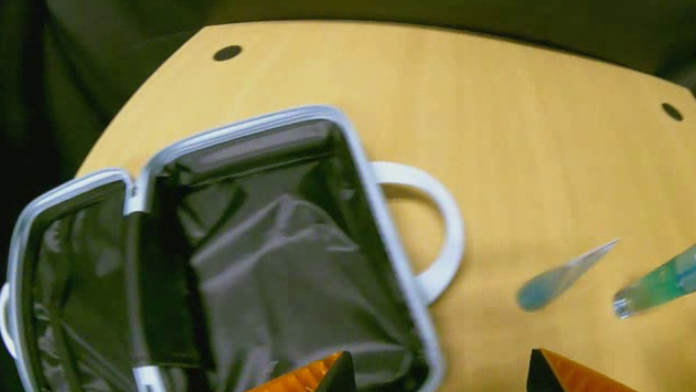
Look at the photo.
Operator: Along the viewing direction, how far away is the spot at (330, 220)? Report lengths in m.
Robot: 0.346 metres.
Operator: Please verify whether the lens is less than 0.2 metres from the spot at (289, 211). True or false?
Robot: False
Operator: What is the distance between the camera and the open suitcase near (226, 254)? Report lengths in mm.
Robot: It's roughly 336 millimetres from the lens.
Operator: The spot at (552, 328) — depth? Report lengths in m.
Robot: The camera is 0.272 metres from the spot at (552, 328).
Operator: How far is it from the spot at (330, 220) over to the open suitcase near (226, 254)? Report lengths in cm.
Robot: approx 11.2 centimetres
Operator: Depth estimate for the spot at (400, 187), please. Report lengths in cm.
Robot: I'd estimate 38.0 centimetres.
